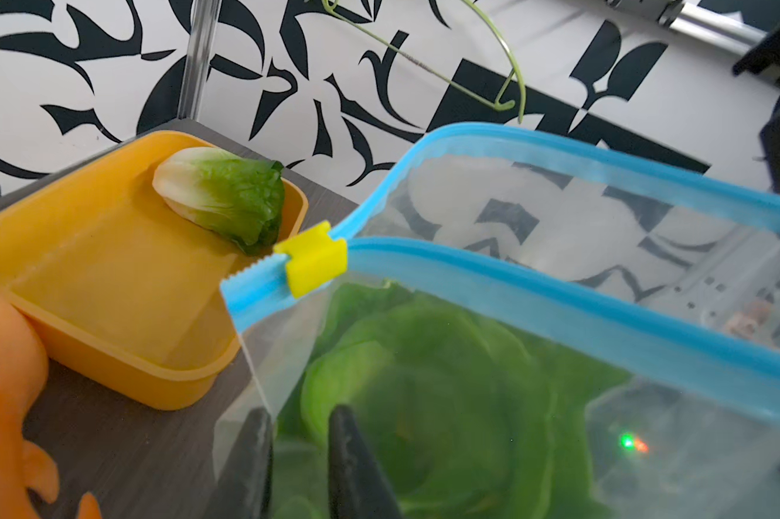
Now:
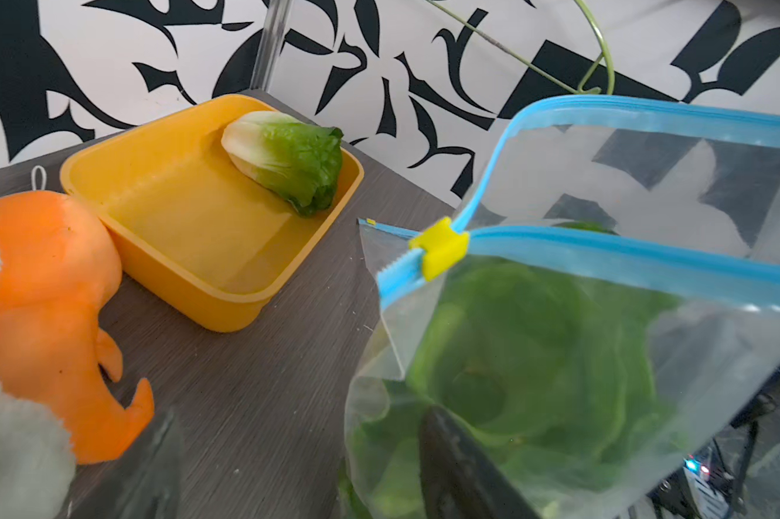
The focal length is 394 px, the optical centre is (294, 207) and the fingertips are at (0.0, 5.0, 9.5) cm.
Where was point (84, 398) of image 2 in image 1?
out of view
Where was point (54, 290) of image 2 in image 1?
out of view
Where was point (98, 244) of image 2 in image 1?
[13, 341]
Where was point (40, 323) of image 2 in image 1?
out of view
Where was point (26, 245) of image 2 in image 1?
out of view
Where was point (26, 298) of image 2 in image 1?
out of view
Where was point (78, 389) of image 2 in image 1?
out of view
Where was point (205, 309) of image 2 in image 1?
[151, 389]
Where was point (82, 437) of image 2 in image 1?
out of view
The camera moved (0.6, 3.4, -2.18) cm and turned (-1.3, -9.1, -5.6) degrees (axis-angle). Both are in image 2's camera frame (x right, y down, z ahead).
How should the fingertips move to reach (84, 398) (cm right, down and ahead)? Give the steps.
Same point in image 1: out of view, so can't triangulate
Depth by eye ~ 25.7 cm
Right of the camera ~ -13.7 cm
Down from the camera ~ 11.7 cm
From the fingertips = (right, down, depth) - fingertips = (-13.7, 11.7, 25.7) - (0.0, 5.0, 9.5) = (-13.7, 6.7, 16.2) cm
If I closed now, would that point be between the fingertips? no
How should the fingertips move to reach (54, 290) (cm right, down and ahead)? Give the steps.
Same point in image 1: out of view, so can't triangulate
Depth by eye ~ 27.3 cm
Right of the camera ~ -16.7 cm
Down from the camera ~ 5.4 cm
From the fingertips = (right, down, depth) - fingertips = (-16.7, 5.4, 27.3) - (0.0, 5.0, 9.5) = (-16.7, 0.4, 17.8) cm
If I closed now, would that point be between the fingertips? no
